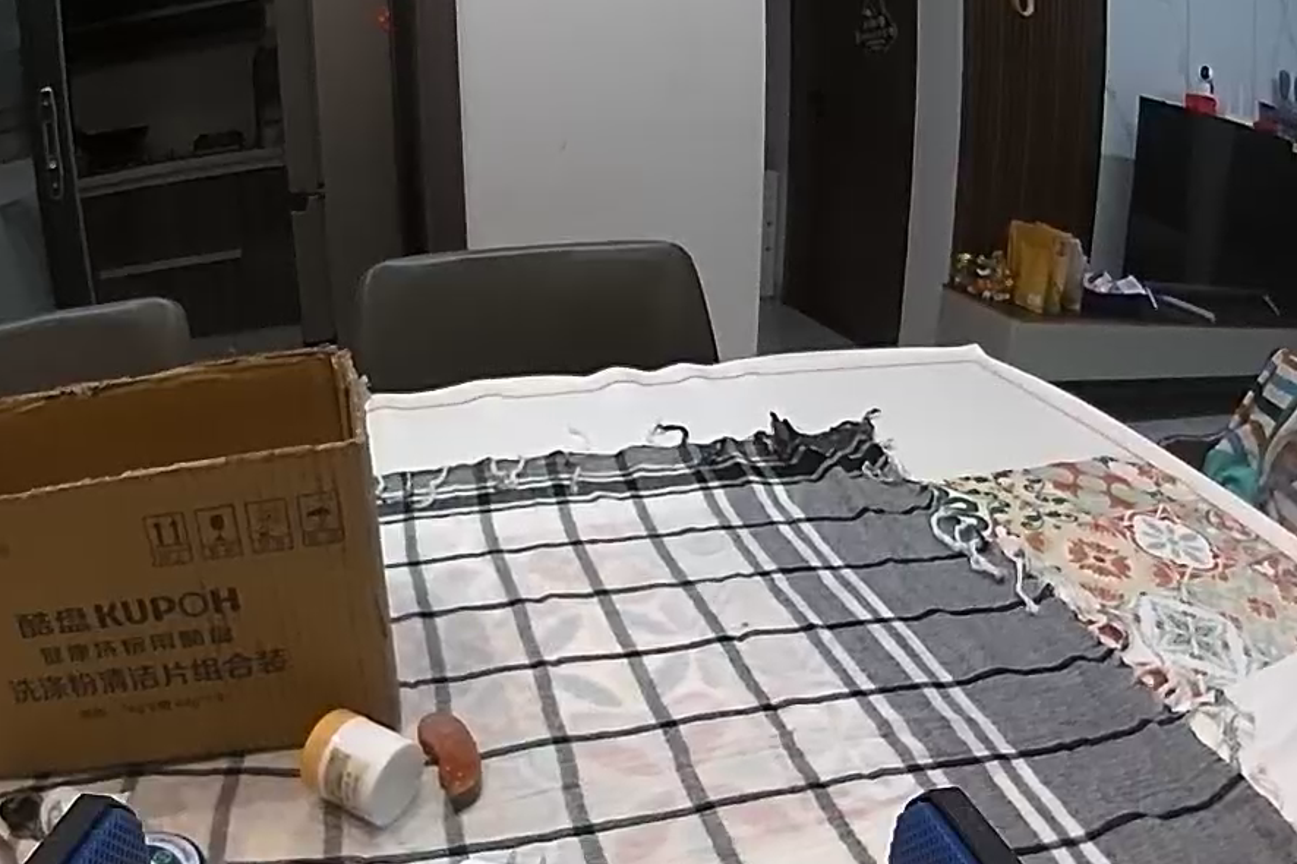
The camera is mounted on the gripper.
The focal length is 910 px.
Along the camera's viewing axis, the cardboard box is 35cm out.
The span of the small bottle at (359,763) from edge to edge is 5cm.
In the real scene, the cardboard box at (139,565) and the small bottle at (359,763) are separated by 12cm, point to point.
